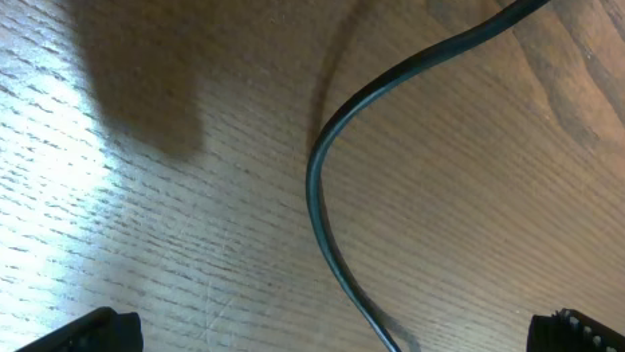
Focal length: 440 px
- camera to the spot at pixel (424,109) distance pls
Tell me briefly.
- Along the camera's viewing axis, the spot at pixel (424,109) is 0.149 m out.
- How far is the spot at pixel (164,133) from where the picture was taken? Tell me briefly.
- The spot at pixel (164,133) sits 0.132 m from the camera.
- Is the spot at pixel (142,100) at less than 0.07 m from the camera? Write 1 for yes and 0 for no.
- 0
